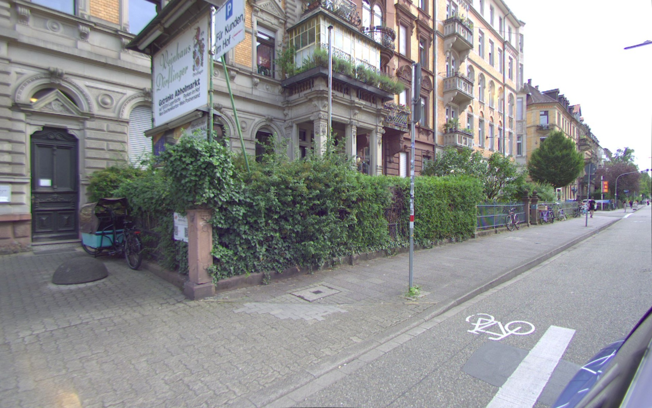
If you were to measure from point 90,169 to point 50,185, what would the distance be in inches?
38.5

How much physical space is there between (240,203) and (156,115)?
326cm

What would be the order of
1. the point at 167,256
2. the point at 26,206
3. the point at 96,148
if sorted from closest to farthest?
the point at 167,256, the point at 26,206, the point at 96,148

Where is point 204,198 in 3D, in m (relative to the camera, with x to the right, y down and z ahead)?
(-1.66, -0.02, 4.78)

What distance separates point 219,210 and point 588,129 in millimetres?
88409

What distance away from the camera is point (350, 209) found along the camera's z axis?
24.4 feet

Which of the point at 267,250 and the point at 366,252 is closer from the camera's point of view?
the point at 267,250

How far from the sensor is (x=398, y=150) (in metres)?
18.7

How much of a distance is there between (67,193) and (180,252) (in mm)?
5882

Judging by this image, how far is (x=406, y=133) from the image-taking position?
20050 millimetres

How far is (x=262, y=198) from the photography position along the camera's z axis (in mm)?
5581

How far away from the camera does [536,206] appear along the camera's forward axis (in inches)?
736

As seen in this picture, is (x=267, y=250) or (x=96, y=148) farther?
(x=96, y=148)

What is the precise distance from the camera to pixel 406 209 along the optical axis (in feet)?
30.2

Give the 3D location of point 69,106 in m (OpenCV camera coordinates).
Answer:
(-6.50, -2.31, 8.68)

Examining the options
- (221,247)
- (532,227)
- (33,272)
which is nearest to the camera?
(221,247)

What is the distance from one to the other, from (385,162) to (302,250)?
13371 mm

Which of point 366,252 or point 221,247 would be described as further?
point 366,252

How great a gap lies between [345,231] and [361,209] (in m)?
0.68

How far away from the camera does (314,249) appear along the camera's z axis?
240 inches

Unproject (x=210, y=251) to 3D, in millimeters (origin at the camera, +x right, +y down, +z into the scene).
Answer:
(-1648, 726, 5009)

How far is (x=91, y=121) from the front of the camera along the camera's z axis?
9.06 meters

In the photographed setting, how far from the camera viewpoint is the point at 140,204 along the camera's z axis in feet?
20.6
